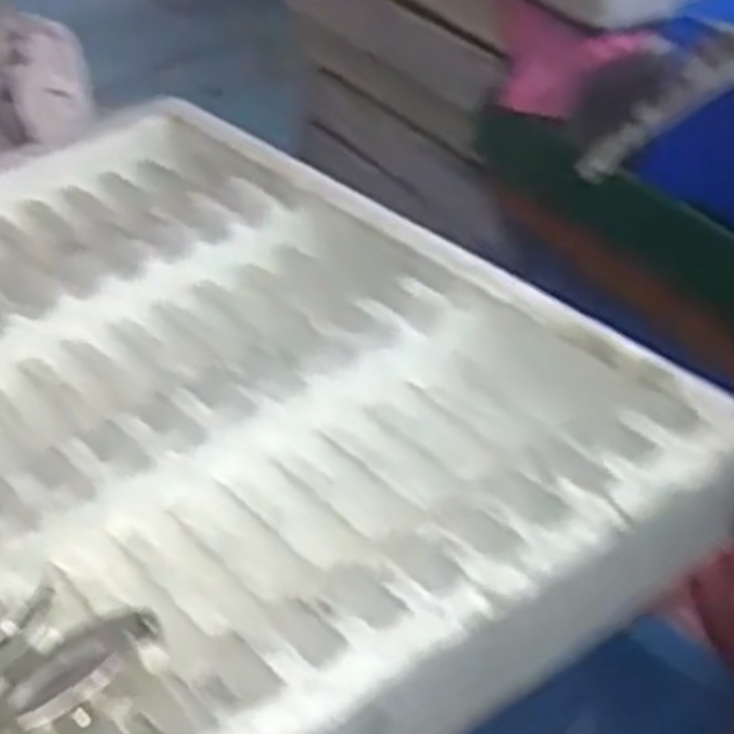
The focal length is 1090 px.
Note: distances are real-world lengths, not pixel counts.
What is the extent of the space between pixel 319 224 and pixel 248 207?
0.051 m

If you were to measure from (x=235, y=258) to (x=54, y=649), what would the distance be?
1.141ft

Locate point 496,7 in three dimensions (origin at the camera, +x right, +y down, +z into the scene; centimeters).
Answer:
(15.9, -46.8, 157.3)

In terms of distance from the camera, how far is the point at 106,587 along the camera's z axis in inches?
21.11

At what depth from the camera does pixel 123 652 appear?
483mm

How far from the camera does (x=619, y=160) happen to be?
4.349 feet

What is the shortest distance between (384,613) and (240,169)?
431 millimetres

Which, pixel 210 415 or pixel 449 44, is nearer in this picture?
pixel 210 415

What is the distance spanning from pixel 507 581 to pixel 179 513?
0.570ft

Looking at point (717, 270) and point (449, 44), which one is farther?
point (449, 44)

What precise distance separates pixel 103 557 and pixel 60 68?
2.108 feet

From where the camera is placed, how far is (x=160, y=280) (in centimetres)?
71.7

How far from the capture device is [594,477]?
563 mm

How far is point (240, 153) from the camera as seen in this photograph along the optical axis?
2.689 ft

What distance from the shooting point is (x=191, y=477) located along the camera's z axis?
1.884ft

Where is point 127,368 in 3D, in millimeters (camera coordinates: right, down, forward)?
(-147, 1, 659)

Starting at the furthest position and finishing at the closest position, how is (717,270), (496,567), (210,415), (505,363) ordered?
(717,270)
(505,363)
(210,415)
(496,567)

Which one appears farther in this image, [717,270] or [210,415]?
[717,270]

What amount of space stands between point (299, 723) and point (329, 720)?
0.012 metres

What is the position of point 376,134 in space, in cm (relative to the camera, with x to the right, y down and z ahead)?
(0.5, -38.2, 192.7)

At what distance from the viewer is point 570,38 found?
1499mm

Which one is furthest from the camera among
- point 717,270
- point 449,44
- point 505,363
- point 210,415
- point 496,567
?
point 449,44

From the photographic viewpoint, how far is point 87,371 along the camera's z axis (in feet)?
2.174
